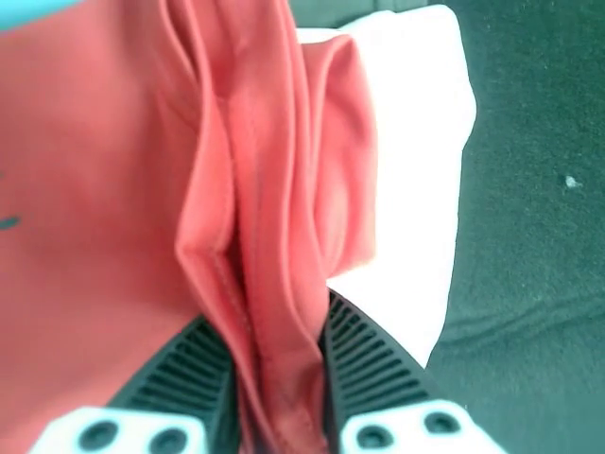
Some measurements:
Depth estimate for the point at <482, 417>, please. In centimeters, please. 23.0 centimeters
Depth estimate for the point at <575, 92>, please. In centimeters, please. 26.1 centimeters
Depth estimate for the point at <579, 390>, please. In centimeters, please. 24.4 centimeters
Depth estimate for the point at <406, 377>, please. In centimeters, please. 8.9 centimeters
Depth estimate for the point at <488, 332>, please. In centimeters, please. 23.5 centimeters
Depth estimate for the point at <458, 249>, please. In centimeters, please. 23.6 centimeters
